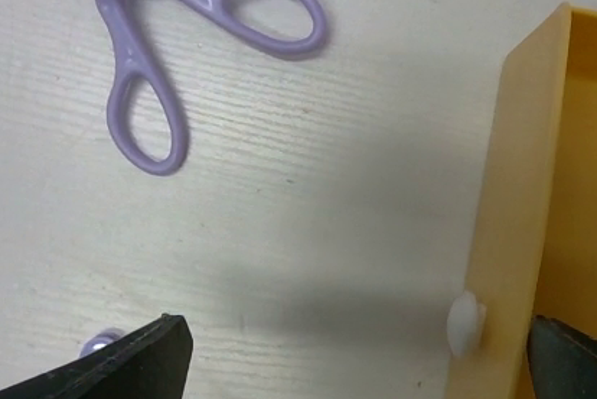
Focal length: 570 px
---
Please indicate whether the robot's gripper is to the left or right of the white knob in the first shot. left
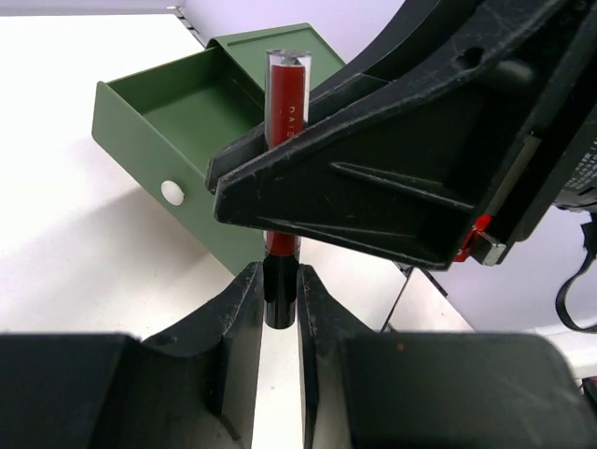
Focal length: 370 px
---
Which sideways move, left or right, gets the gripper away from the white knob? right
